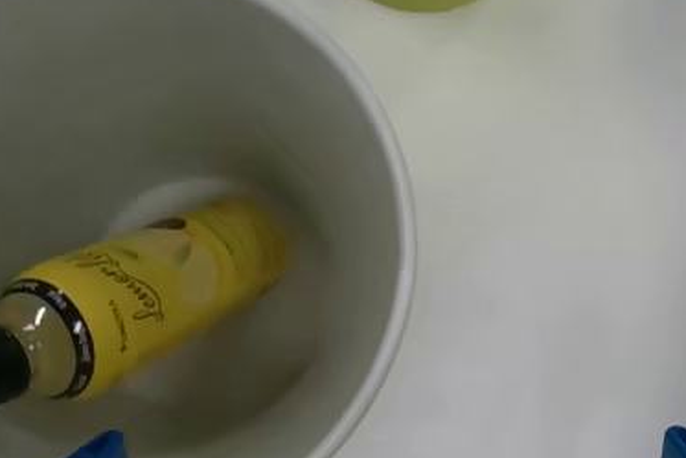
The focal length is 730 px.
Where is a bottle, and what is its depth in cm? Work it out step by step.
Location: (131, 298)
Endpoints: (95, 244), (138, 366)
Apparent size = √((138 - 95)² + (366 - 244)²) = 129 px
Physical size ≈ 5.9 cm
Distance = focal length × physical size / apparent size = 730 × 5.9 / 129 = 33.4 cm
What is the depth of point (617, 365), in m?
0.487
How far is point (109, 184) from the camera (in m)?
0.432
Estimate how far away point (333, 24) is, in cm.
50.5
